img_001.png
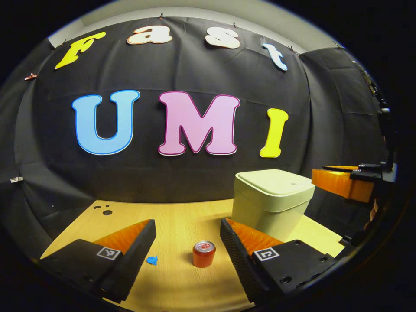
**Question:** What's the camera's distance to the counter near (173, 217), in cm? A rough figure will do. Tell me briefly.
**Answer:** Close to 56 cm.

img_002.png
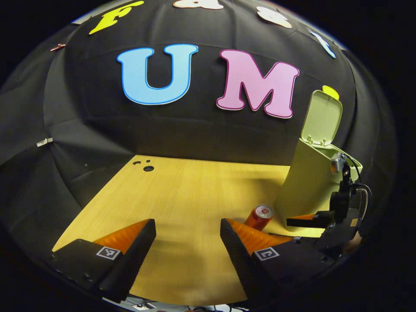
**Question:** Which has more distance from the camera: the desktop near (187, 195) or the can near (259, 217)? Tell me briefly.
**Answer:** The desktop.

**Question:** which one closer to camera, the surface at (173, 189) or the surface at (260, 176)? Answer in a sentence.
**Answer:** That would be the surface at (173, 189).

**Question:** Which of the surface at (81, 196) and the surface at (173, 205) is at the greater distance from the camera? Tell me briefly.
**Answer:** The surface at (81, 196), I'd say.

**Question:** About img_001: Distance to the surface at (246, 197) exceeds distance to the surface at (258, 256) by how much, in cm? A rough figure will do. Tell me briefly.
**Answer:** Just about 29 cm.

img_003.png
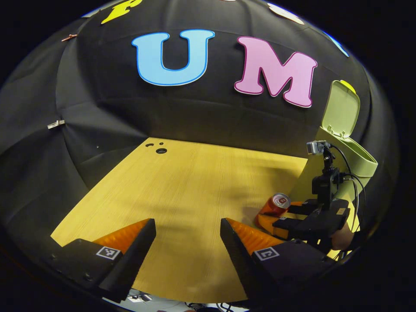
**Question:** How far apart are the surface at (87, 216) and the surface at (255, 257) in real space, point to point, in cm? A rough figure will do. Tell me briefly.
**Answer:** Looks like 44 cm.

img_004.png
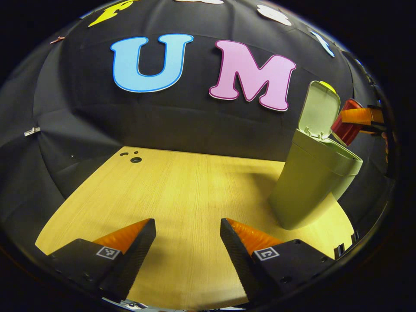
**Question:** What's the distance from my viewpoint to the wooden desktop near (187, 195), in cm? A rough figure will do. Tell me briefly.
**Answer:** About 43 cm.

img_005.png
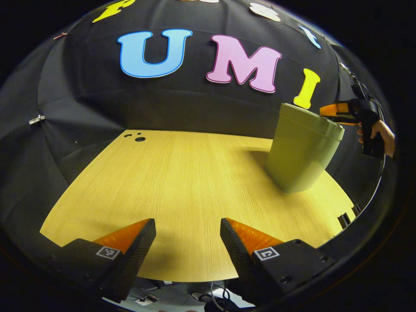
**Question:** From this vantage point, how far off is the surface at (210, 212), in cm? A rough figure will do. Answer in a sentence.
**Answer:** The camera is 33 cm from the surface at (210, 212).

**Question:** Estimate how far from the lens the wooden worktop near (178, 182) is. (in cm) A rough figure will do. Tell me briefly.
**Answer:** Close to 41 cm.

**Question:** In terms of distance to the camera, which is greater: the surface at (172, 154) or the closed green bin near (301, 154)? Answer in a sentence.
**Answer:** The surface at (172, 154) is the farther one.

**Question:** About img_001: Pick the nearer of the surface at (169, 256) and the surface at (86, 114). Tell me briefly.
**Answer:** The surface at (169, 256), it seems.

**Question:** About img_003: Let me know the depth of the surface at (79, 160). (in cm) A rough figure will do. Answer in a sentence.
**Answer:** It's 51 cm away.

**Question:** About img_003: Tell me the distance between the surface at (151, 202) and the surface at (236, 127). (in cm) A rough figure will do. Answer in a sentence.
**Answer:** They're about 48 cm apart.

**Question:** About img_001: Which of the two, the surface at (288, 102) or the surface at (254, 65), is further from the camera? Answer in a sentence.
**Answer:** My answer is the surface at (288, 102).

